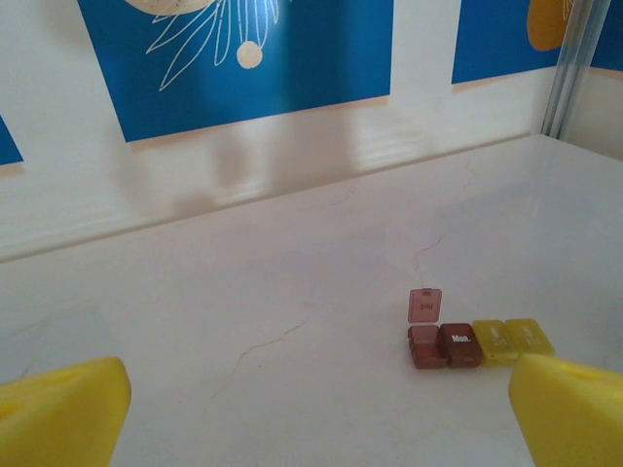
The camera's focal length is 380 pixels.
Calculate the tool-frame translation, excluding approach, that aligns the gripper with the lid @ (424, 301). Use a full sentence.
The gripper should go 4 inches to the right and 5 inches down.
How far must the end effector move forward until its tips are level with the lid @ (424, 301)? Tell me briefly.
Something like 8 inches.
